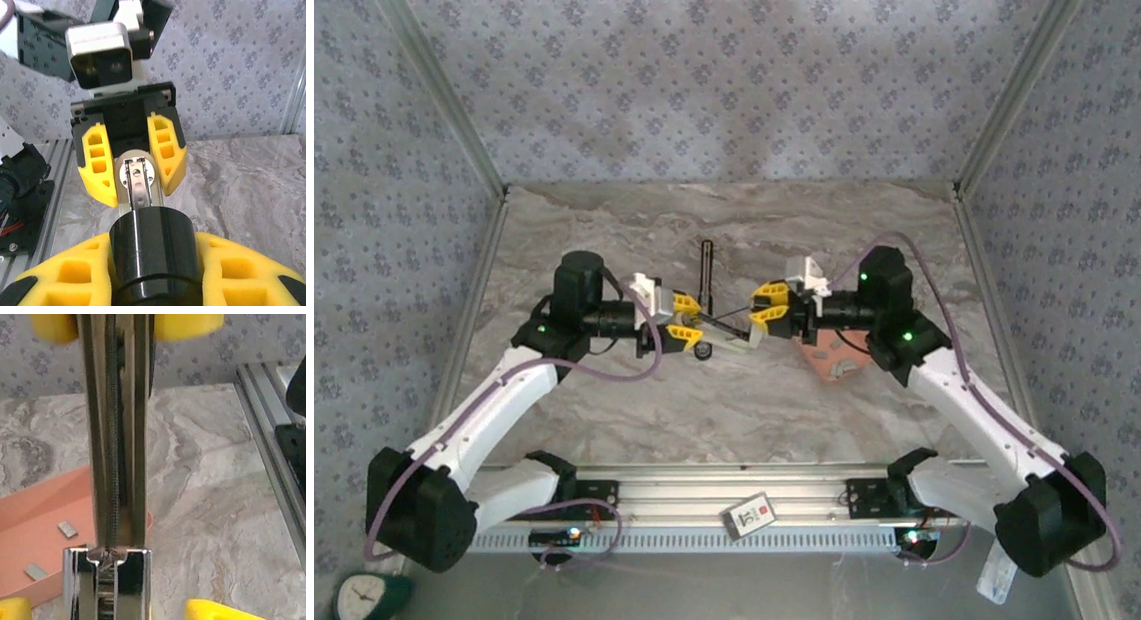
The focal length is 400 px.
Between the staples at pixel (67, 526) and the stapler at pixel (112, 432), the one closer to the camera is the stapler.
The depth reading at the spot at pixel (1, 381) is 0.774 m.
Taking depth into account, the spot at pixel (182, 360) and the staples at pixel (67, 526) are 0.433 m apart.
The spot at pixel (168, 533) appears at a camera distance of 0.454 m.
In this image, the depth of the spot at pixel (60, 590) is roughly 0.388 m.
